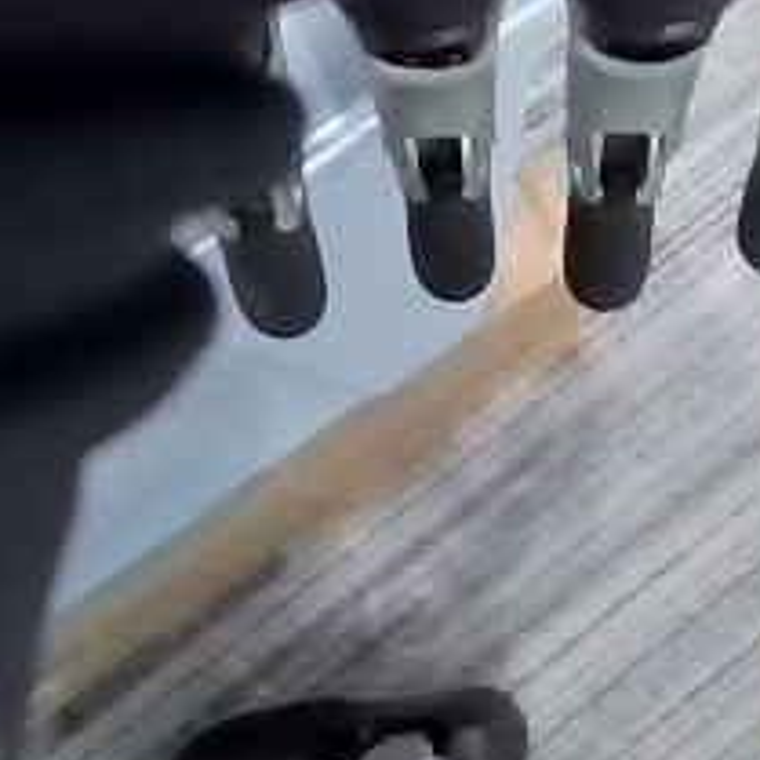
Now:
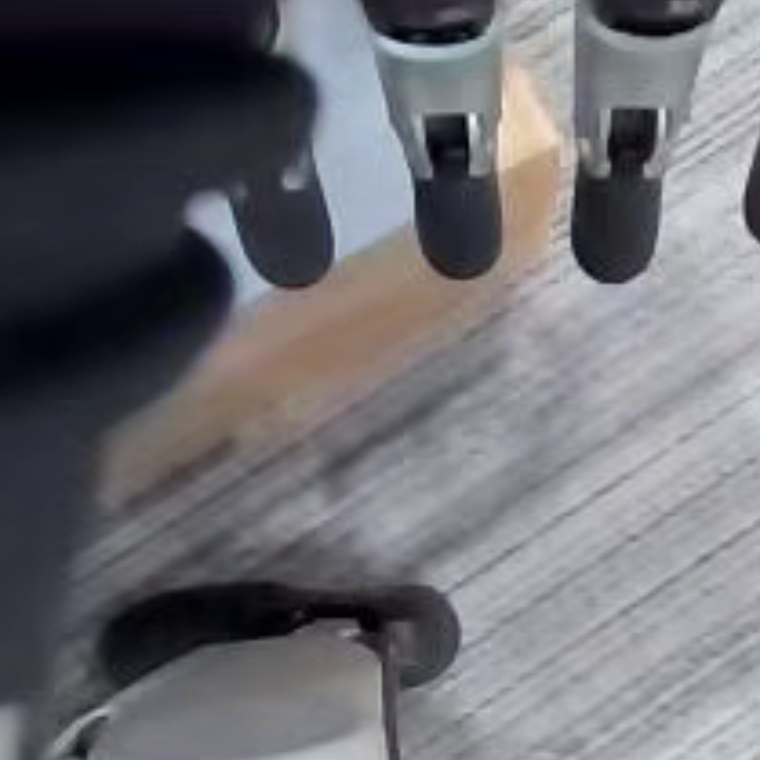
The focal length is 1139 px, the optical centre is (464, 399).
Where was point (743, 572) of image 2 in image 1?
out of view
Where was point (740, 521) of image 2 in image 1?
out of view
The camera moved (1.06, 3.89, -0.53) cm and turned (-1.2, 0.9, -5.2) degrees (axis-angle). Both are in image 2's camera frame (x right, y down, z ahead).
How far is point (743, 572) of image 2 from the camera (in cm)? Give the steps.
In image 1: out of view, so can't triangulate
Estimated depth ≈ 61.9 cm
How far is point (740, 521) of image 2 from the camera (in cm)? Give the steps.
In image 1: out of view, so can't triangulate
Estimated depth ≈ 62.4 cm
